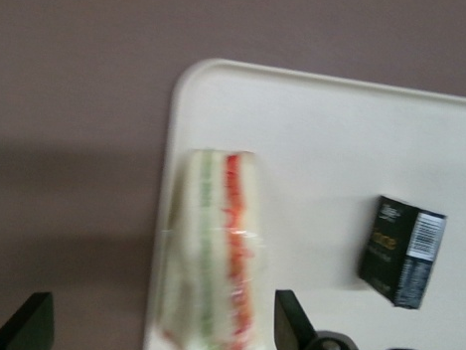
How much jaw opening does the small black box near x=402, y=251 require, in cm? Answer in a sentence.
A gripper closing on the small black box near x=402, y=251 needs an opening of about 5.2 centimeters.
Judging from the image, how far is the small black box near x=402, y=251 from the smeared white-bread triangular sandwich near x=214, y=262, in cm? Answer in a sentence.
The real-world distance between the small black box near x=402, y=251 and the smeared white-bread triangular sandwich near x=214, y=262 is approximately 14.4 centimeters.
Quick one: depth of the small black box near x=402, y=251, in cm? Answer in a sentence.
From where the picture was taken, the small black box near x=402, y=251 is about 28.0 centimeters away.
